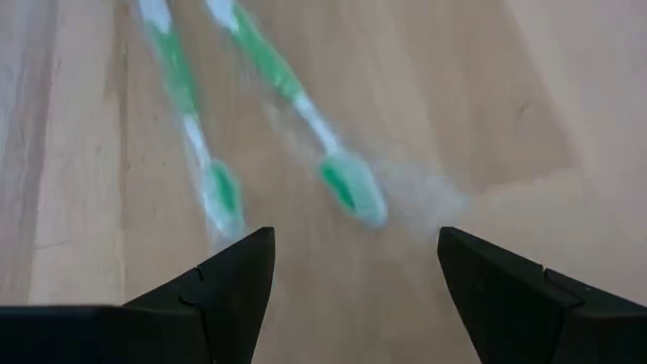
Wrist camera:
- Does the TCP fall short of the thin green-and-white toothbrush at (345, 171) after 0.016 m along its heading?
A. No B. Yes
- B.
